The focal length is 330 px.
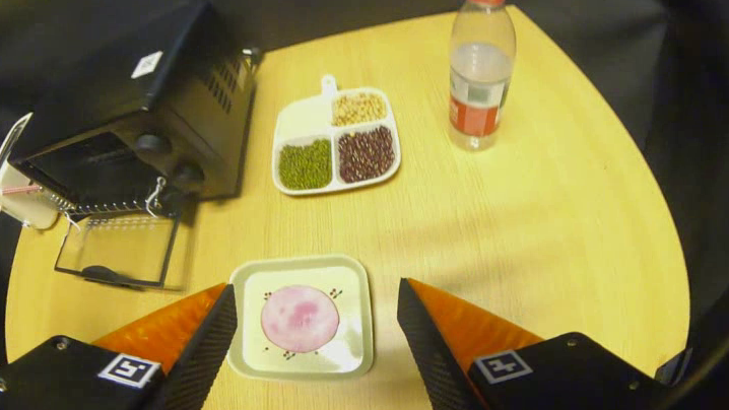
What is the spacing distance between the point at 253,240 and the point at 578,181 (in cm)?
39.7

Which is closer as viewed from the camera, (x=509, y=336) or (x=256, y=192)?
(x=509, y=336)

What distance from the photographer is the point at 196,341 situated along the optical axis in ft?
0.312

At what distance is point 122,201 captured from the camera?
36.3 cm

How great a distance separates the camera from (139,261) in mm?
379

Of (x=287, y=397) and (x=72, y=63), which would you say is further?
(x=72, y=63)

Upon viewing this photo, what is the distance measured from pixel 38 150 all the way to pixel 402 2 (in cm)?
61.5

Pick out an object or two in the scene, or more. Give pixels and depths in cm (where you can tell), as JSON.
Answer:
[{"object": "white divided tray", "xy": [335, 140], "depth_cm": 40.3}, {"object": "clear plastic bottle", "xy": [481, 62]}]

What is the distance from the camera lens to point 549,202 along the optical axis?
0.327 metres

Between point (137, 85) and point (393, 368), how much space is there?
0.403 meters

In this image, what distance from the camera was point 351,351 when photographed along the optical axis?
29.7 cm

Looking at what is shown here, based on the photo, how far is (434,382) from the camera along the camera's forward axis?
0.100 m

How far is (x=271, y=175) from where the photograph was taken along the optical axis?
40.9 centimetres

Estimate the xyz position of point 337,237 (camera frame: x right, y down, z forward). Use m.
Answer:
(-0.029, 0.042, 0.359)

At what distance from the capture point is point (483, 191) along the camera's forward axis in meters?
0.350

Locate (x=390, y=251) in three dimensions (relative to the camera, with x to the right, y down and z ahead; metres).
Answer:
(0.028, 0.056, 0.343)

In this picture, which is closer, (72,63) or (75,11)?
(75,11)

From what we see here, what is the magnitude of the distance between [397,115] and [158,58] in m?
0.308
